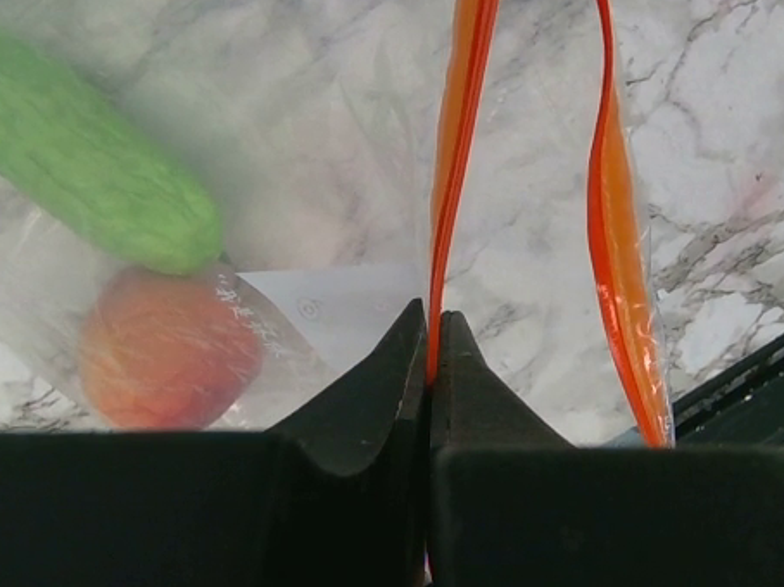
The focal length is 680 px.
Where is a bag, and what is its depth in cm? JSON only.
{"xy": [190, 33], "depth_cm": 26.6}
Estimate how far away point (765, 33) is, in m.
0.339
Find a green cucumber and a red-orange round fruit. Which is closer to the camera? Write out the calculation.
Green cucumber: at (14, 104), depth ≈ 25.5 cm
Red-orange round fruit: at (171, 353), depth ≈ 31.2 cm
Compare the depths: 25.5 < 31.2
Closer: green cucumber
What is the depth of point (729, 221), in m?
0.371
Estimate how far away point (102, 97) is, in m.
0.264
